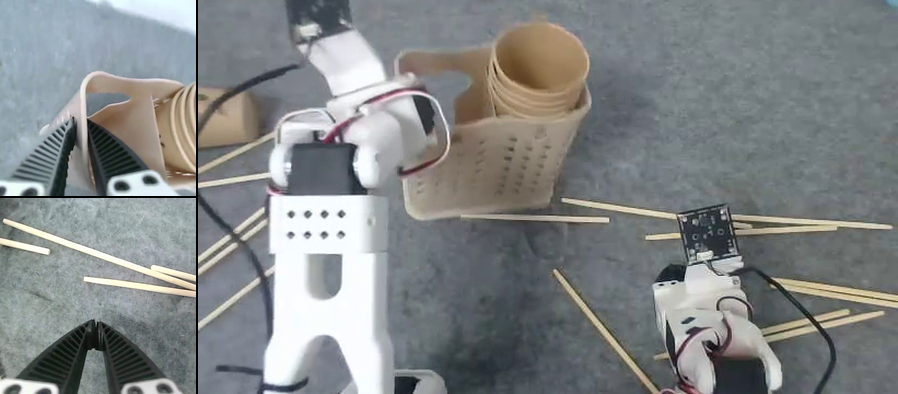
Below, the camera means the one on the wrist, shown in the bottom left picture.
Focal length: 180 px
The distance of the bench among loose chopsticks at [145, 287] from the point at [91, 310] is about 5.2 cm.
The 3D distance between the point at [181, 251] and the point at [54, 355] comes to 14.9 cm.
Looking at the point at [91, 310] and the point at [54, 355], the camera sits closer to the point at [54, 355].
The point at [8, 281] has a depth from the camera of 16.7 cm.
